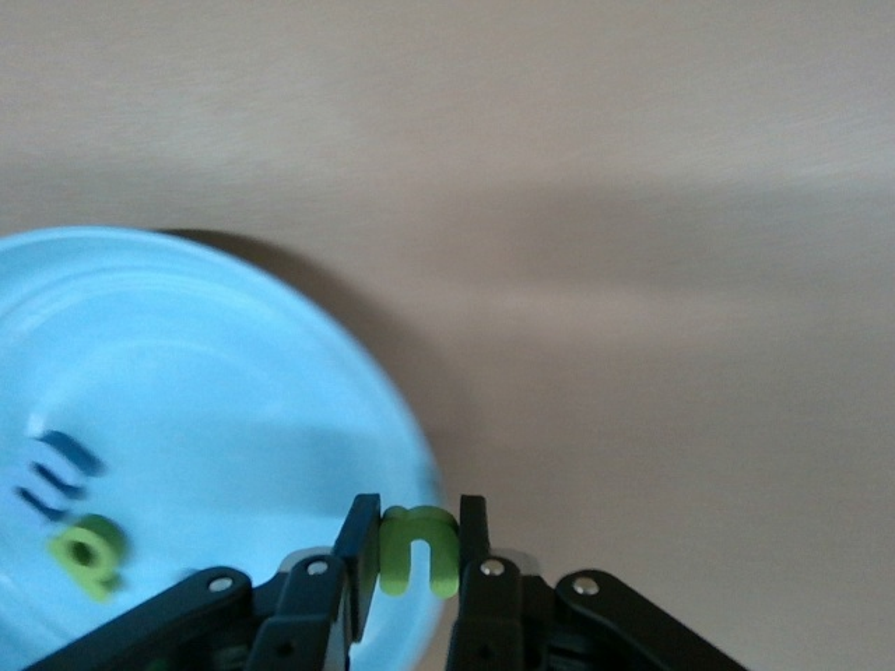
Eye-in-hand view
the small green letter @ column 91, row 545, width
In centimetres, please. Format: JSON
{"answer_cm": 2.6}
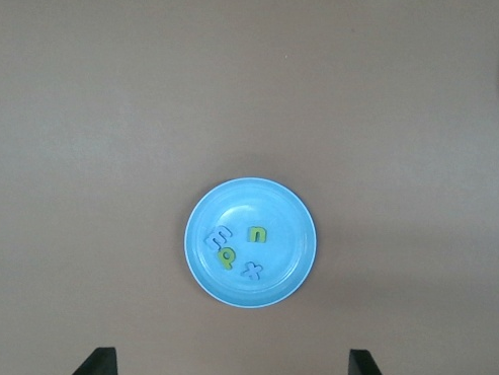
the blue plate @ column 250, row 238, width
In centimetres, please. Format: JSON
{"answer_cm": 19.8}
